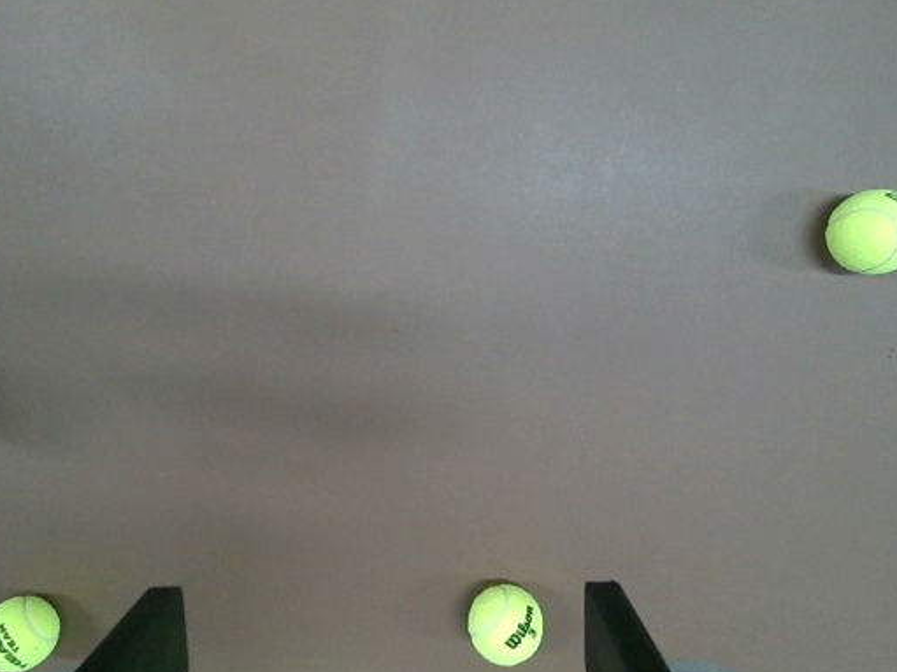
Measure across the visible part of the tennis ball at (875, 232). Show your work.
Real size ~ 6.5 cm
Opposite edges: (875, 190), (875, 274)
Size in pixels = 274 - 190 = 84 px
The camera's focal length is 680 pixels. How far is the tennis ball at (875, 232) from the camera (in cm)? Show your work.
Depth = focal length * real size / size in pixels = 680 * 6.5 / 84 = 52.6 cm
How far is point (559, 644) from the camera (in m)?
0.654
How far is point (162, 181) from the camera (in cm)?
59.1
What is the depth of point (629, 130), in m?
0.565
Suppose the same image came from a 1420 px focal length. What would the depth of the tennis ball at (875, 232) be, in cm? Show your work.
Depth = focal length * real size / size in pixels = 1420 * 6.5 / 84 = 109.9 cm
